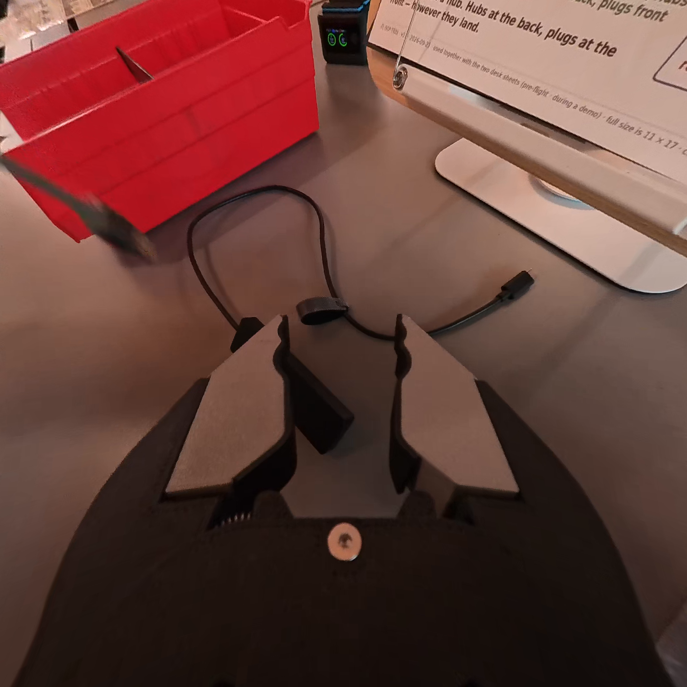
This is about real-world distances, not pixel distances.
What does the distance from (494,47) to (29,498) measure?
1.338 feet

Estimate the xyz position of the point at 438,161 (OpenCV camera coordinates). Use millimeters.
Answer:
(95, -182, 288)

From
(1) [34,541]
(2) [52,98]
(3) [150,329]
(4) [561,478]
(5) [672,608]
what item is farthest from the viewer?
(2) [52,98]

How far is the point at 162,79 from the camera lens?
22.6cm

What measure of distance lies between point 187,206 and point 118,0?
96.2cm

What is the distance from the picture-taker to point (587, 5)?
135 millimetres

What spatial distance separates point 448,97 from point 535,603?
0.764ft

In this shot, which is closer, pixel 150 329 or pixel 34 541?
pixel 34 541

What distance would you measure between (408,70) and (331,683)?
10.83 inches

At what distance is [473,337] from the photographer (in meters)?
0.20

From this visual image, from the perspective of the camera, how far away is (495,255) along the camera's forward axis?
0.23 metres

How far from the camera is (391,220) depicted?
0.877 ft

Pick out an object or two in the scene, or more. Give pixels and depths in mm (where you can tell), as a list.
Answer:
- table (483, 371)
- red bin (167, 122): 248 mm
- black hub (321, 405): 179 mm

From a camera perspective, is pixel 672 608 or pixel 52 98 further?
pixel 52 98

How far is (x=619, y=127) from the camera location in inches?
5.31

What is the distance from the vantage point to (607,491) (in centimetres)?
15.5

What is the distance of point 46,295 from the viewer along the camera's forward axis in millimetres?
287

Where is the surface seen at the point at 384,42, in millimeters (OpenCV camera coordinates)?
(30, -219, 210)
